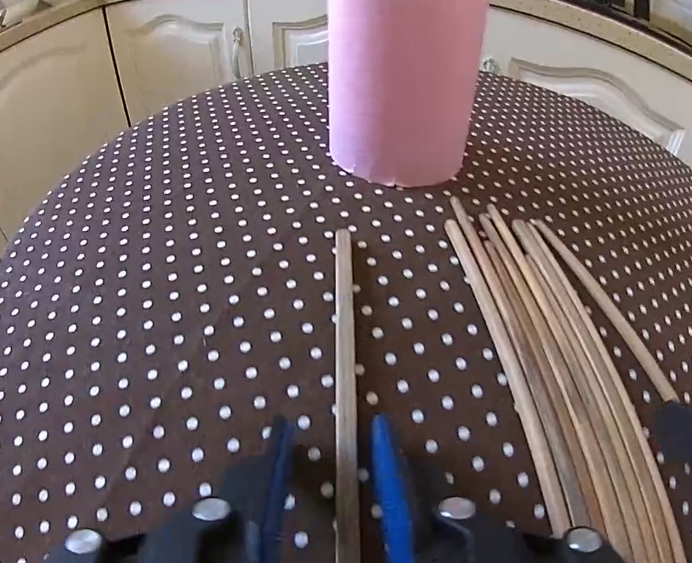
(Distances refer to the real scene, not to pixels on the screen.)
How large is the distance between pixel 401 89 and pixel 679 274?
0.607ft

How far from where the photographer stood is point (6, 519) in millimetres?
92

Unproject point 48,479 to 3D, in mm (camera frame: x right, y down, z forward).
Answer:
(-101, 65, 106)

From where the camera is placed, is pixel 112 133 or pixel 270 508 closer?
pixel 270 508

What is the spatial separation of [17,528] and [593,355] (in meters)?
0.22

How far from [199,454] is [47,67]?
925 mm

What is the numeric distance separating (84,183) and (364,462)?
0.23 metres

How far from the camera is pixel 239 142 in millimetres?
255

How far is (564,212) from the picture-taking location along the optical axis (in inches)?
8.57

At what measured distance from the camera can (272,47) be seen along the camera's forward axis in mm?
681

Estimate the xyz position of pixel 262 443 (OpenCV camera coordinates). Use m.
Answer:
(-0.026, 0.050, 0.124)

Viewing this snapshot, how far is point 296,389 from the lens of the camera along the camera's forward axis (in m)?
0.14

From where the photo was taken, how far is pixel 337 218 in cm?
20.1

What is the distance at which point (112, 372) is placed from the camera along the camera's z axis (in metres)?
0.14

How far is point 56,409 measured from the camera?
12.5 centimetres

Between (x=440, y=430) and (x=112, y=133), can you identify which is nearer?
(x=440, y=430)

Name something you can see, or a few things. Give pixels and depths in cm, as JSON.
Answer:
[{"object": "single wooden chopstick", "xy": [344, 398], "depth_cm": 13.4}, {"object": "brown polka-dot table", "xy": [160, 301], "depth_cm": 16.2}, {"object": "pink cylindrical holder", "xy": [406, 76], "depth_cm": 18.0}]

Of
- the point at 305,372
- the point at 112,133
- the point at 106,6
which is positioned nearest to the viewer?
the point at 305,372
